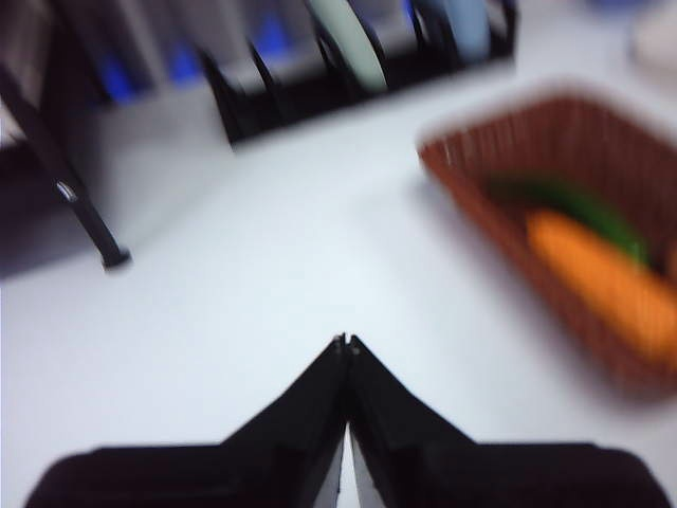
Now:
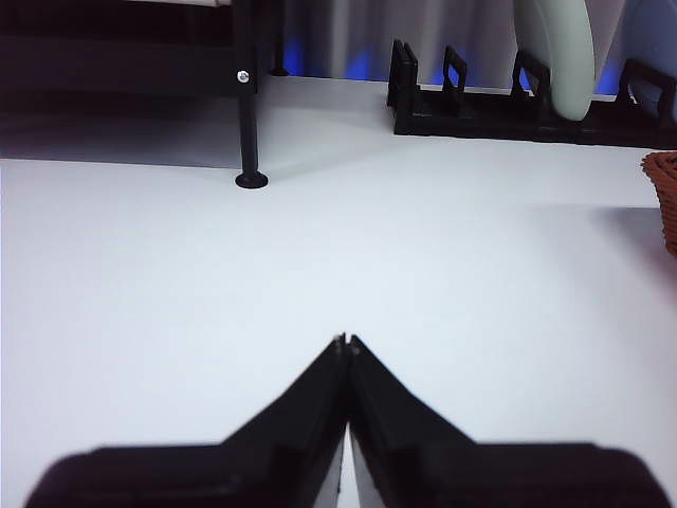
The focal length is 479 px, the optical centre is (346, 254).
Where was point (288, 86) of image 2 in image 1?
[121, 123]
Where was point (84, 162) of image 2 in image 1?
out of view
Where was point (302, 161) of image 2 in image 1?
[155, 216]
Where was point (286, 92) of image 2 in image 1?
[120, 131]
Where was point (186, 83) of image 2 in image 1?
[18, 215]
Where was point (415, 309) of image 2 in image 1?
[275, 341]
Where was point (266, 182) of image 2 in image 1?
[129, 256]
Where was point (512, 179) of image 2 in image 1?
[337, 170]
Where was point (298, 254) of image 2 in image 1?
[175, 323]
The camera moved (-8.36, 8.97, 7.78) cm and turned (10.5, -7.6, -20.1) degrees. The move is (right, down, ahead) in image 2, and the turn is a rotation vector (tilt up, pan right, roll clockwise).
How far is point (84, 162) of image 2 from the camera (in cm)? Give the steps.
Same point in image 1: out of view, so can't triangulate
Estimated depth: about 44.0 cm
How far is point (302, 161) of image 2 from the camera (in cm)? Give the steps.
Same point in image 1: (155, 216)
Lens distortion: small
Without the rotation = (155, 216) rotated by (-10.5, 7.6, 20.1) degrees = (234, 252)
Shift in y = 252 - 161 = 91 px
Pixels from centre = 252 - 254 = -2 px
Depth = (focal length * move down - pixels from centre * move ahead) / shift = (479 * 8.97 - (-2) * 7.78) / 91 = (4296.63 - (-15.56)) / 91 = 4312.19 / 91 = 47.4 cm
